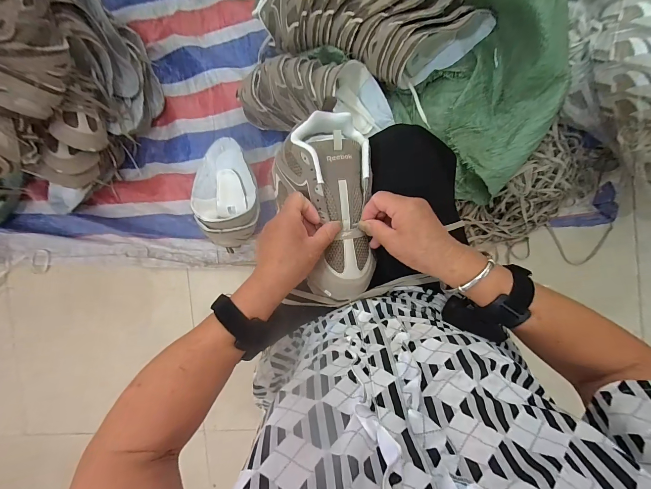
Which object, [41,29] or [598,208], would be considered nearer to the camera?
[41,29]

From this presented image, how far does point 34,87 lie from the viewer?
1.736ft

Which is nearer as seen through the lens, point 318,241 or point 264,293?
point 264,293

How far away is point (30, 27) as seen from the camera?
1.632 ft

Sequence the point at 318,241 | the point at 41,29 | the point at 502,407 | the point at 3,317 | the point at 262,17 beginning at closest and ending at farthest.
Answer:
the point at 502,407 → the point at 318,241 → the point at 41,29 → the point at 262,17 → the point at 3,317

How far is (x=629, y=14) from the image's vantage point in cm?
49.1

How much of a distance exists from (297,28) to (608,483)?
0.830 m

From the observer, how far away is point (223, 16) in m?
0.792

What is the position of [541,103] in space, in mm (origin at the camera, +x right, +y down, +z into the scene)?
(439, -286, 578)

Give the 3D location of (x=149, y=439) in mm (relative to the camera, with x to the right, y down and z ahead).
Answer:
(-144, 160, 233)

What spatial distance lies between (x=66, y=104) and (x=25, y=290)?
0.677m

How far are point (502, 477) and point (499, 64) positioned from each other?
774mm

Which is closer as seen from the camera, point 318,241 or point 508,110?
point 318,241

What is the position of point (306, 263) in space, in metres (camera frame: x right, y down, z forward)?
(-0.022, 0.021, 0.323)

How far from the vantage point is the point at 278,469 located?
19.0 cm

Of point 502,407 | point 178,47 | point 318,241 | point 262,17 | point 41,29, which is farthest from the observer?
point 178,47

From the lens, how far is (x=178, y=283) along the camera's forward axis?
847 millimetres

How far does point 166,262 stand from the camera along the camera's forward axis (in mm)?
833

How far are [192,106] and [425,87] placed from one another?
2.127 ft

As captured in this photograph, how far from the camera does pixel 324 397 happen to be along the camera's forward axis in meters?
0.233

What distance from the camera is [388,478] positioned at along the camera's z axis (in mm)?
161

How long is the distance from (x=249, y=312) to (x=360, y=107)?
2.088 ft
